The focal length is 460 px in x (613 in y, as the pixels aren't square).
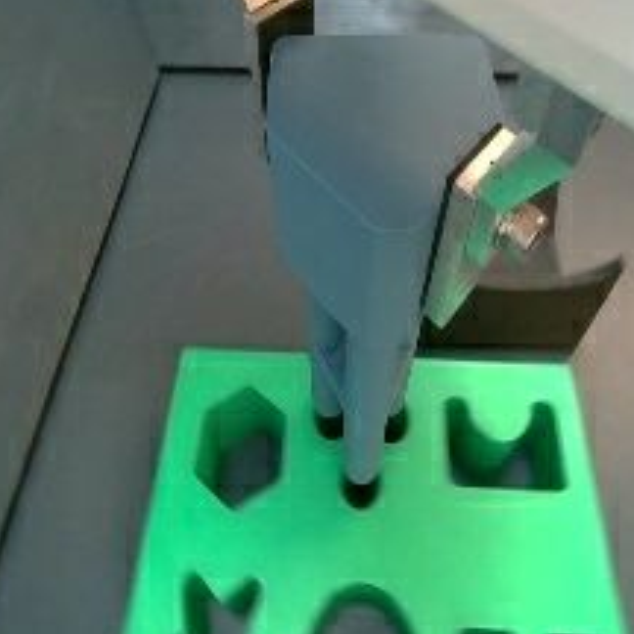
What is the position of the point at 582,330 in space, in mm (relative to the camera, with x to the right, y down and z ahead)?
(180, 7, 304)

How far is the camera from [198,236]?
0.390 meters

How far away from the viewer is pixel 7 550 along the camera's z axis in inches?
11.52

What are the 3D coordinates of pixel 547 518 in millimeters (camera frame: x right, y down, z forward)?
(118, 77, 233)

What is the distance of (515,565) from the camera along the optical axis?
225 millimetres

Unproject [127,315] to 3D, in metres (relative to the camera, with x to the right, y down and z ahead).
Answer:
(-0.147, -0.001, 0.361)

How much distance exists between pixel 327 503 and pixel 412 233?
0.485 ft

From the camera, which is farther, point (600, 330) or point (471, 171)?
point (600, 330)

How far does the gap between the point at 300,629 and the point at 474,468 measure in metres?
0.128

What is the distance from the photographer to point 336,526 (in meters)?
0.238

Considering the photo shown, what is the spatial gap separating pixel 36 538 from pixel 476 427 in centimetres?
27.5

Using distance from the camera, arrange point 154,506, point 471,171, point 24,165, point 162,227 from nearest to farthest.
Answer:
point 471,171 → point 154,506 → point 24,165 → point 162,227

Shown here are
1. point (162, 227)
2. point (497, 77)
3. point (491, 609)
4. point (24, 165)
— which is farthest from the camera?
point (497, 77)

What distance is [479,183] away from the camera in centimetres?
12.3

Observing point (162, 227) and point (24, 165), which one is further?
point (162, 227)

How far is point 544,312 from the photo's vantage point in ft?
0.969

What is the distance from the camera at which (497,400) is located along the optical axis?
0.855ft

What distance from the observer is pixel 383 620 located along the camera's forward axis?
0.857ft

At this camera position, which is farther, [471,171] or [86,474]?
[86,474]

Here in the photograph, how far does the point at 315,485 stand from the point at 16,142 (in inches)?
10.92

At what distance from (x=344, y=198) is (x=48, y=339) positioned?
0.292 metres

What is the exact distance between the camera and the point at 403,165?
0.442 ft

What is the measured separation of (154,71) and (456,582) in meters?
0.455
